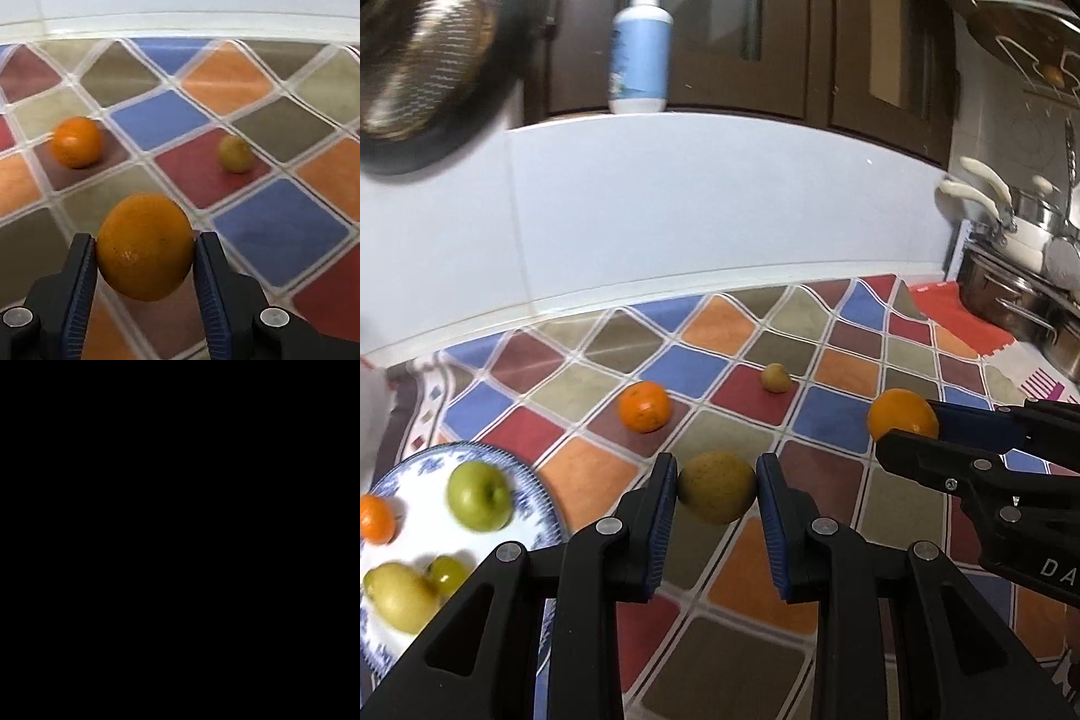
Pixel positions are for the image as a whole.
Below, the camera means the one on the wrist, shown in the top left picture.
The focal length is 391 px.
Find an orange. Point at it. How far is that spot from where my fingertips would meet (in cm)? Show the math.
Where the fingertips would meet: pixel (147, 245), depth ~ 12.9 cm
Orange: pixel (146, 256), depth ~ 10.8 cm
Ahead = object depth - fingertip depth = 10.8 - 12.9 = -2.1 cm
Right of the fingertips ~ -0.1 cm
Down from the fingertips ~ -0.3 cm
Distance = sqrt(ahead**2 + right**2 + down**2) = sqrt((-2.1)**2 + (-0.1)**2 + (-0.3)**2) = 2.1 cm
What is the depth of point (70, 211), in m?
0.272
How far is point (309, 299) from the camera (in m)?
0.196
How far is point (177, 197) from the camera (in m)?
0.271
